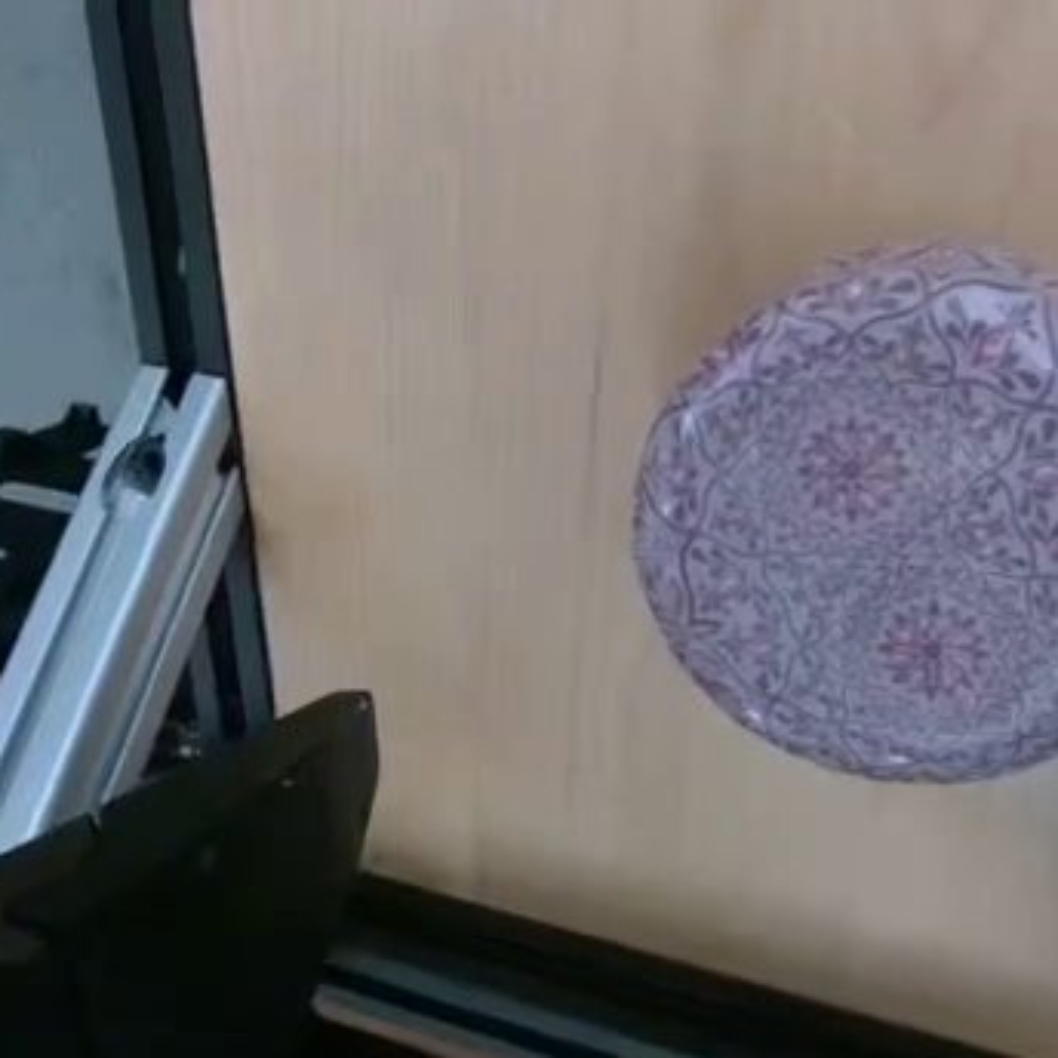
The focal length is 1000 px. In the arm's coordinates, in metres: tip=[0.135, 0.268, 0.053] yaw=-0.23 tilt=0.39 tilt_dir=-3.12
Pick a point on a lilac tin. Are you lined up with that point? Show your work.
Lilac tin: at (921, 505)
Spot straight below the gripper: (741, 685)
Offset right in the image ≈ 0.017 m
Offset up in the image ≈ 0.024 m
Image right, in the arm's axes = (cos(yaw), sin(yaw)) = (cos(-0.23), sin(-0.23)) = (0.974, -0.228)
Image up, in the arm's axes = (-sin(yaw), cos(yaw)) = (0.228, 0.974)
Move = offset right · image right + offset up · image up = 0.017 · (0.974, -0.228) + 0.024 · (0.228, 0.974) = (0.022, 0.019) m
Target = tip + move = (0.135, 0.268) + (0.022, 0.019) = (0.157, 0.287) m
Distance to move = √(0.022² + 0.019²) = 0.029 m
Lined up (within 0.02 m)? 0.029 ≥ 0.02, so no
